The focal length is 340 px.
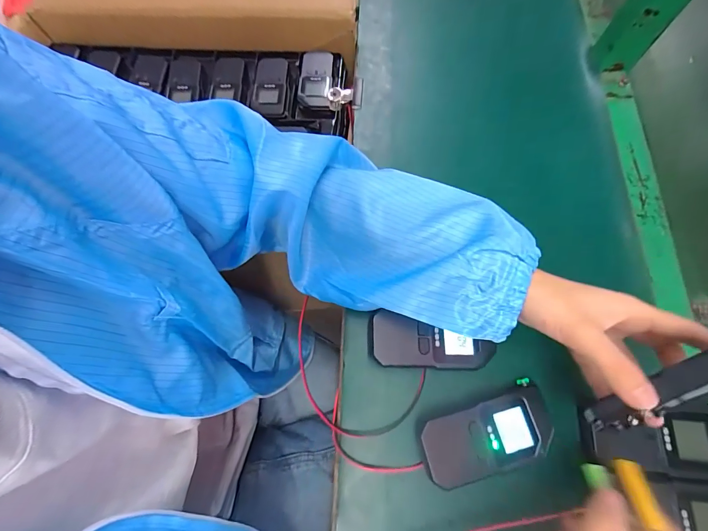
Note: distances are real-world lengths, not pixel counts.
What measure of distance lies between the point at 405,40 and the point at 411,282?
1.171 feet

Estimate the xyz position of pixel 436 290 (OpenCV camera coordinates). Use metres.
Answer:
(0.067, 0.021, 0.282)

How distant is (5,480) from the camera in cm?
14.5

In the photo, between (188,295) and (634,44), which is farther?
(634,44)

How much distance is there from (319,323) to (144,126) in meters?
0.424

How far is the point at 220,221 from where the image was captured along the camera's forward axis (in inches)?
10.88

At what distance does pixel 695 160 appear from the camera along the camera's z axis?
1.543 ft

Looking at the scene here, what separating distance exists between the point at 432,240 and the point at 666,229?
0.271m

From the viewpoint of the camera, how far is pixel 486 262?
27.0 centimetres

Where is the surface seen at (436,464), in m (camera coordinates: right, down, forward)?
(0.067, 0.162, 0.280)

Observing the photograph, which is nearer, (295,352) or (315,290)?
(315,290)

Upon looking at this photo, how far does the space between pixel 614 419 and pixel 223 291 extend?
0.310 m

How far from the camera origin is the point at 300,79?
560mm

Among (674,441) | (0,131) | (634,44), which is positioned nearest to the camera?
(0,131)

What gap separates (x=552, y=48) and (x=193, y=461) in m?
0.594

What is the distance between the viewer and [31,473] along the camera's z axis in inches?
6.24

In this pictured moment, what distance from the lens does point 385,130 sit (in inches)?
16.46

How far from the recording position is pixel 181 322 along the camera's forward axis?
27.4 cm

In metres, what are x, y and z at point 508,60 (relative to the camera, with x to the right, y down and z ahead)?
(0.203, -0.269, 0.453)

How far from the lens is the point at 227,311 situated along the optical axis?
0.310 m

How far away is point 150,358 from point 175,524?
0.378ft

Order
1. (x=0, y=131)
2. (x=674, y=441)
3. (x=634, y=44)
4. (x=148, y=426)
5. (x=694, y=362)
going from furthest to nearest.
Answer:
(x=634, y=44) > (x=674, y=441) > (x=148, y=426) > (x=694, y=362) > (x=0, y=131)
